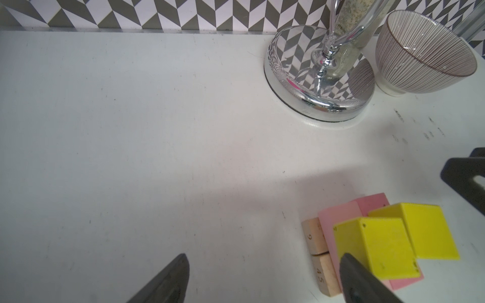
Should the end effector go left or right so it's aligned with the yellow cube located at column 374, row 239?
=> Right
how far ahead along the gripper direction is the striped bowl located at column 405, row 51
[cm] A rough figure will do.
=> Approx. 16 cm
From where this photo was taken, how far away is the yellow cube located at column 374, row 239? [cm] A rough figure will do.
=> Approx. 10 cm
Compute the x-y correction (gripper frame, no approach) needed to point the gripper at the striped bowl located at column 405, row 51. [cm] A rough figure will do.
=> 16 cm to the right / 11 cm up
